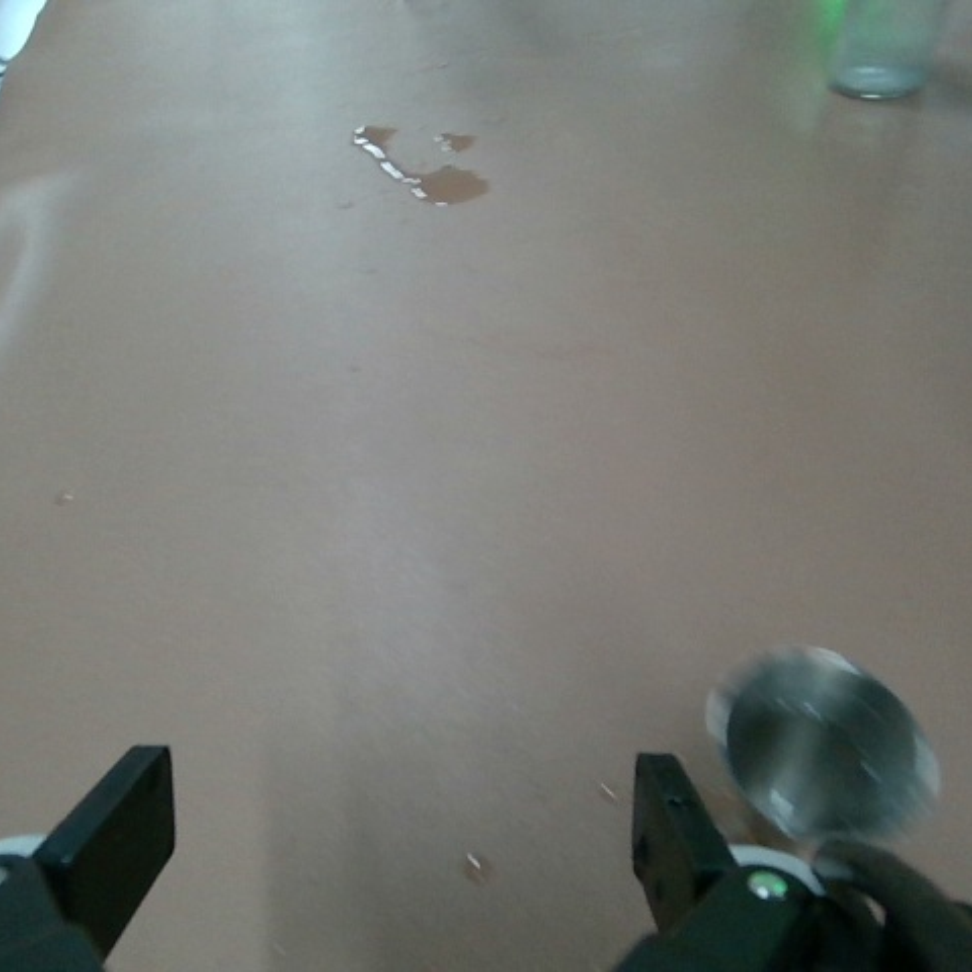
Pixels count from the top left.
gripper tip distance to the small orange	not in view
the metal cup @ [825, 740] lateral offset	114 mm right
